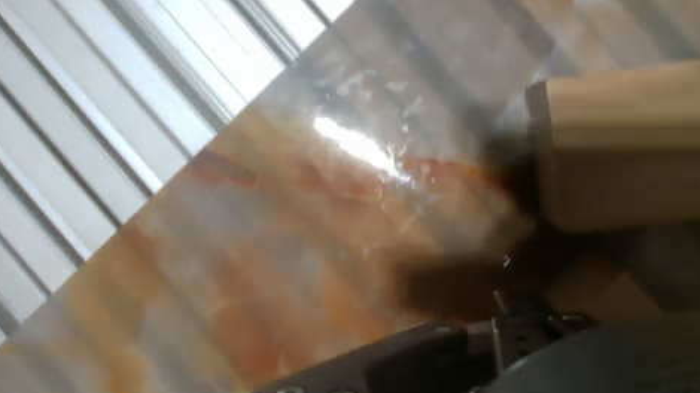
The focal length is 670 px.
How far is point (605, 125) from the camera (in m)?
0.255
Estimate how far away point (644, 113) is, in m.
0.255
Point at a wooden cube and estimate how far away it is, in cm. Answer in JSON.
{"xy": [623, 122], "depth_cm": 25.5}
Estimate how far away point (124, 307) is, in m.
0.317
